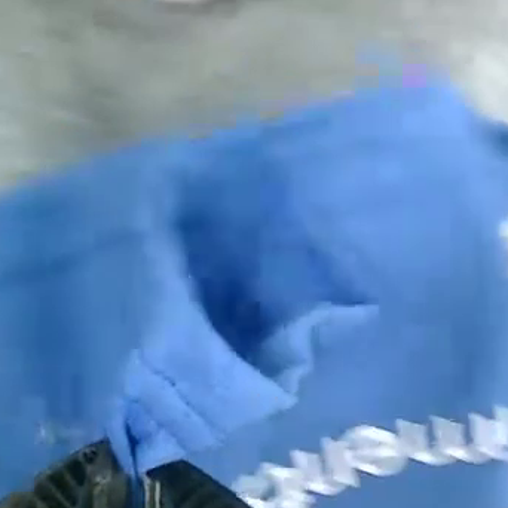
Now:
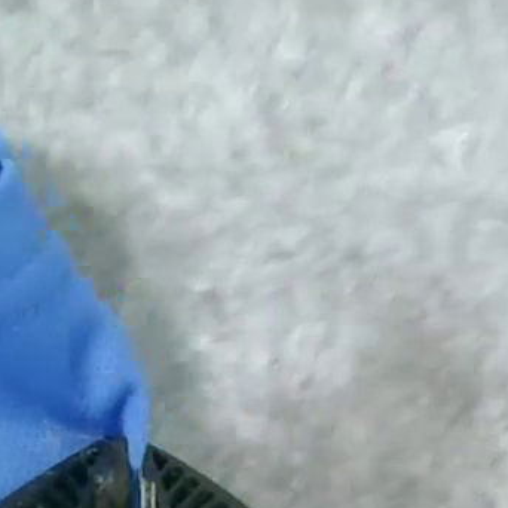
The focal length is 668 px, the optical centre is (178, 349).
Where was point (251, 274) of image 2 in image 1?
out of view
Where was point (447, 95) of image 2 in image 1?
out of view
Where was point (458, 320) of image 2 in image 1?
out of view
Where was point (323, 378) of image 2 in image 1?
out of view
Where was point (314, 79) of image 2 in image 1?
out of view
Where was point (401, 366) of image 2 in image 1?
out of view
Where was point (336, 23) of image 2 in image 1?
out of view
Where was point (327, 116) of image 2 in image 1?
out of view
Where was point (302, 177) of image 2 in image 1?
out of view
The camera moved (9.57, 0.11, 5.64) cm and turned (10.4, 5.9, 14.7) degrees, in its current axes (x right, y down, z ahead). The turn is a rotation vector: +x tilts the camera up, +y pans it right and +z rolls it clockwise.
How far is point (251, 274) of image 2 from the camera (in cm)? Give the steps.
In image 1: out of view, so can't triangulate
Depth ≈ 14.9 cm
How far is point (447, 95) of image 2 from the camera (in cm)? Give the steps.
In image 1: out of view, so can't triangulate
Depth ≈ 15.6 cm
